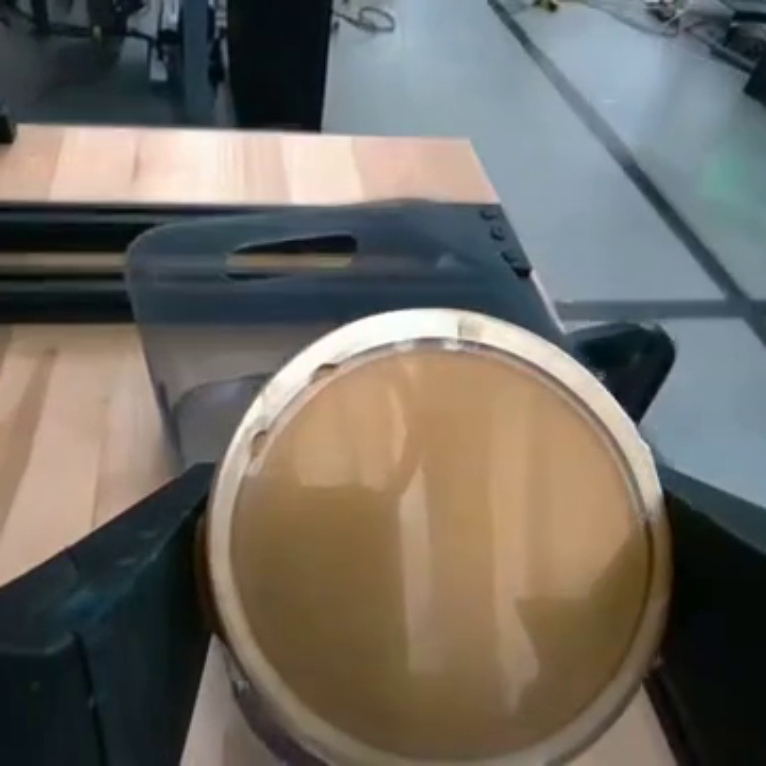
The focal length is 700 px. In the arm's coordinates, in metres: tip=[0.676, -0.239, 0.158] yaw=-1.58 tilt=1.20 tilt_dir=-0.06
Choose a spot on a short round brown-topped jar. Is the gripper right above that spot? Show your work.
Short round brown-topped jar: at (430, 558)
Spot straight below the gripper: (420, 502)
Gap right in the image ≈ -0.003 m
Gap up in the image ≈ -0.021 m
Image right, in the arm's axes = (cos(yaw), sin(yaw)) = (cos(-1.58), sin(-1.58)) = (-0.009, -1.000)
Image up, in the arm's axes = (-sin(yaw), cos(yaw)) = (1.000, -0.009)
Move = gap right × image right + gap up × image up = -0.003 × (-0.009, -1.000) + (-0.021) × (1.000, -0.009) = (-0.021, 0.003) m
Target = tip + move = (0.676, -0.239) + (-0.021, 0.003) = (0.655, -0.236) m
Distance to move = √((-0.021)² + 0.003²) = 0.021 m
Lined up (within 0.02 m)? 0.021 ≥ 0.02, so no
